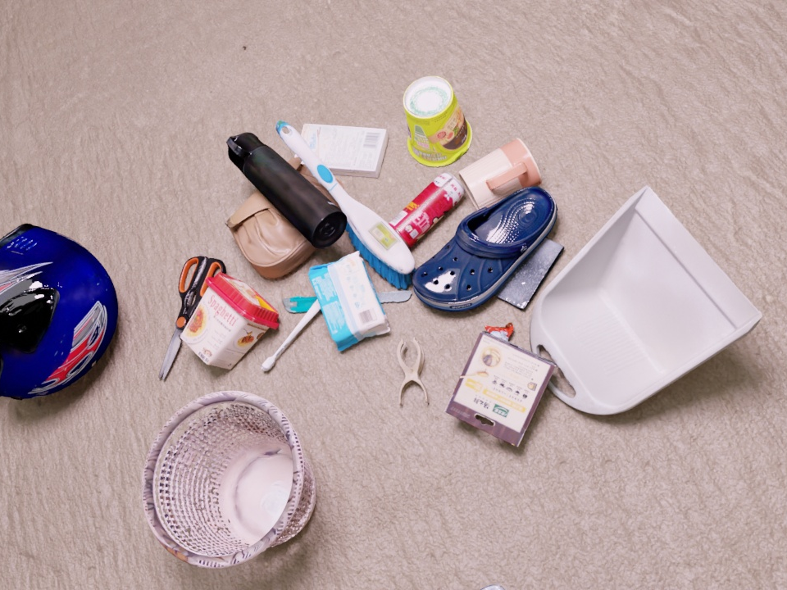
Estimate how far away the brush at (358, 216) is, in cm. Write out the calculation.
Opposite edges: (276, 128), (410, 279)
Actual span across the line of sight ≈ 31.7 cm
Span in pixels = √((410 - 276)² + (279 - 128)²) = 202 px
Focal length ≈ 750 px
Depth = focal length × actual span / span in pixels = 750 × 31.7 / 202 = 117.7 cm
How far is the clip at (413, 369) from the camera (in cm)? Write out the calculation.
Opposite edges: (397, 345), (402, 405)
Actual span across the line of sight ≈ 9.1 cm
Span in pixels = √((402 - 397)² + (405 - 345)²) = 60 px
Depth = focal length × actual span / span in pixels = 750 × 9.1 / 60 = 113.8 cm
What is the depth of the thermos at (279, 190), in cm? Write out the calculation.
Opposite edges: (233, 135), (338, 240)
Actual span across the line of sight ≈ 23.0 cm
Span in pixels = √((338 - 233)² + (240 - 135)²) = 148 px
Depth = focal length × actual span / span in pixels = 750 × 23.0 / 148 = 116.6 cm
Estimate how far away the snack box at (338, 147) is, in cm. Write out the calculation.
Opposite edges: (298, 130), (387, 136)
Actual span across the line of sight ≈ 15.6 cm
Span in pixels = √((387 - 298)² + (136 - 130)²) = 89 px
Depth = focal length × actual span / span in pixels = 750 × 15.6 / 89 = 131.5 cm
